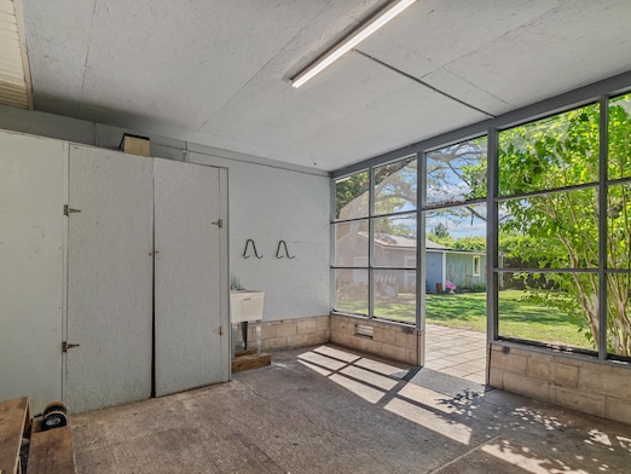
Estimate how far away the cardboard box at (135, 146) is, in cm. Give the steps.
Edges: (120, 142), (150, 147)
True span ≈ 33.2 cm
Apparent span = √((150 − 120)² + (147 − 142)²) = 30 px
Focal length ≈ 330 px
Depth = focal length × true span / apparent span = 330 × 33.2 / 30 = 365.2 cm
